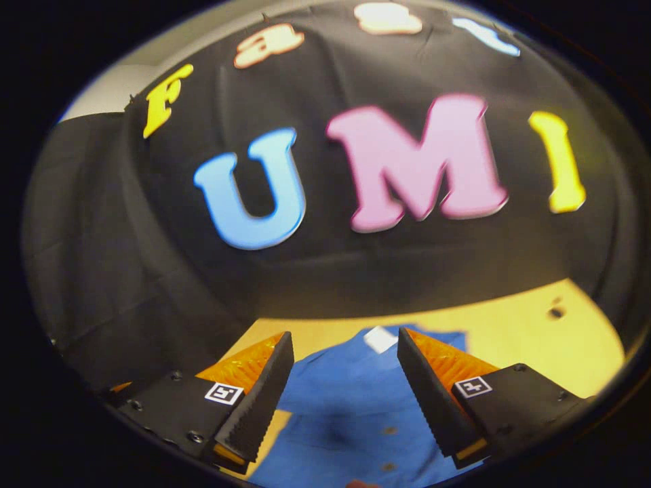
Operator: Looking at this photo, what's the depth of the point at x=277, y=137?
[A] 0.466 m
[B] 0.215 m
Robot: A
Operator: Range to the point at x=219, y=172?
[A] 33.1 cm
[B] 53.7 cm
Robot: B
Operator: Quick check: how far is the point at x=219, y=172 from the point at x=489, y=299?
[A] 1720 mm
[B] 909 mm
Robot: B
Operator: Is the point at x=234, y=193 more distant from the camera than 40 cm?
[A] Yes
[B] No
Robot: A
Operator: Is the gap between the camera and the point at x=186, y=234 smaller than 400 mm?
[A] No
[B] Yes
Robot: A
